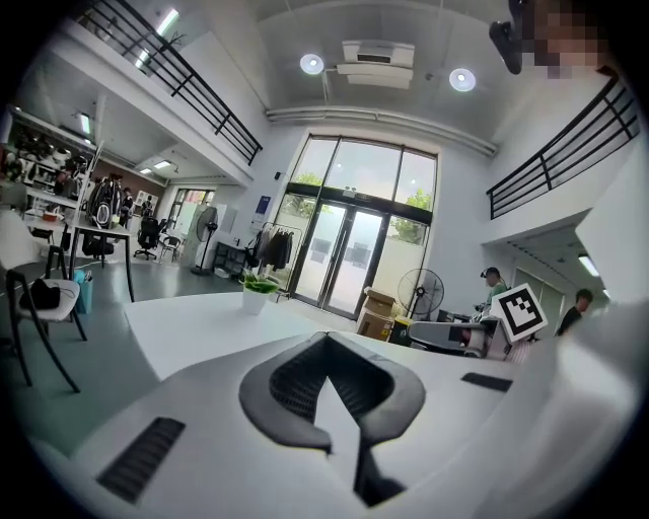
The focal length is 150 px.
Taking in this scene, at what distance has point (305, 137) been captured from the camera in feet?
11.618

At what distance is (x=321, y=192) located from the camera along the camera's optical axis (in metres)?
3.403

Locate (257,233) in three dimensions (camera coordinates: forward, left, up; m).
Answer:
(3.338, 1.569, 0.603)

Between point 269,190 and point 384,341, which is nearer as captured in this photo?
point 384,341

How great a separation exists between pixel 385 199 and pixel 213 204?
467.8 cm

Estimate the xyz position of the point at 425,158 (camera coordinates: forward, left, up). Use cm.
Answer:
(301.6, -250.0, 253.1)

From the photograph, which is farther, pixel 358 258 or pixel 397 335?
pixel 358 258

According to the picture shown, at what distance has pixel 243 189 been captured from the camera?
3.590m

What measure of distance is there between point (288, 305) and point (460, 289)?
3.381m

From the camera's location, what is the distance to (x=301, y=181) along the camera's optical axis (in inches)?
143.03

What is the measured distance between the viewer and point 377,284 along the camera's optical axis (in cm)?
302.8

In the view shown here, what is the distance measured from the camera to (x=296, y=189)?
3.554 m

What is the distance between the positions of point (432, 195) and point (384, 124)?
6.920 ft

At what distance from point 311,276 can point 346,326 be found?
1.294m

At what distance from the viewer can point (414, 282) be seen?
285.8 centimetres

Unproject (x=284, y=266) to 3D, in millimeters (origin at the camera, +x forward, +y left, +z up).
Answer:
(2924, 793, -125)

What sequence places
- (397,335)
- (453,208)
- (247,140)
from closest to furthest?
(397,335) → (453,208) → (247,140)

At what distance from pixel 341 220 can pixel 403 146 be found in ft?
8.459

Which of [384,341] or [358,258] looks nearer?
[384,341]

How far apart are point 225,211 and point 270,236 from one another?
4.569 feet

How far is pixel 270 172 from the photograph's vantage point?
11.369 feet

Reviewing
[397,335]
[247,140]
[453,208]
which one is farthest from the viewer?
[247,140]

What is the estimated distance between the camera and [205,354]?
264 mm
